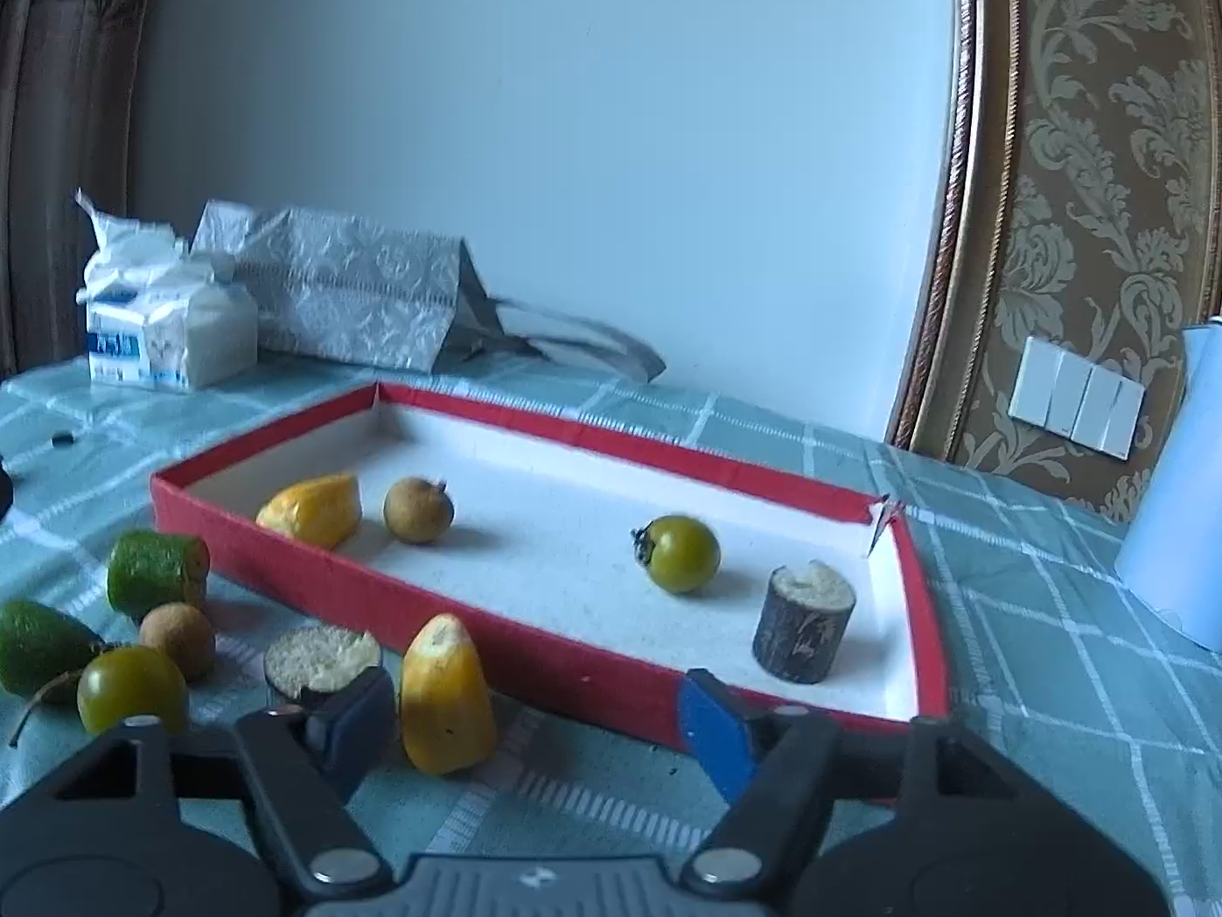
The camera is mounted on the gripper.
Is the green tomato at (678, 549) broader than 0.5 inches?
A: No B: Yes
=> B
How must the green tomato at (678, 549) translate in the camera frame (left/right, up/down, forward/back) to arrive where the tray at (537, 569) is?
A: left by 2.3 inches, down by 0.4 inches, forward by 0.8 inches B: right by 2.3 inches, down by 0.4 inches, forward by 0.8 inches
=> A
